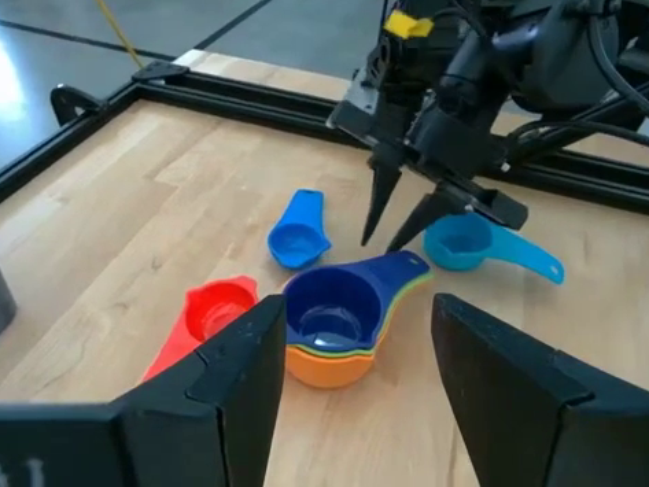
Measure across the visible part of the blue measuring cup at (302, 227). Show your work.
Actual size ≈ 5.4 cm
Edges: (269, 233), (323, 225)
Size in the image = √((323 - 269)² + (233 - 225)²) = 55 px
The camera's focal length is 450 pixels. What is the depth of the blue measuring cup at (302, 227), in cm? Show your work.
Depth = focal length × actual size / size in the image = 450 × 5.4 / 55 = 44.2 cm
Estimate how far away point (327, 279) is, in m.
0.351
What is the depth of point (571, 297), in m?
0.420
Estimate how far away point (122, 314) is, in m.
0.384
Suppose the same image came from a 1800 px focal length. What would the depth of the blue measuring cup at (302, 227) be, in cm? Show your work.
Depth = focal length × actual size / size in the image = 1800 × 5.4 / 55 = 176.7 cm
